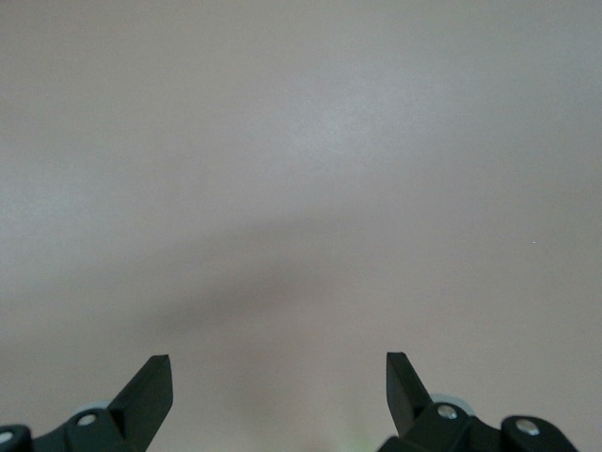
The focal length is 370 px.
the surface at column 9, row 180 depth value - 23.7 in
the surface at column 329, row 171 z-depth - 23.7 in
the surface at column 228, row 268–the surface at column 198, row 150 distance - 8.0 in
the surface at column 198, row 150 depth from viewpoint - 23.5 in
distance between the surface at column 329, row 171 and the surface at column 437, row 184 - 7.1 in
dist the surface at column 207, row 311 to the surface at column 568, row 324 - 25.2 in
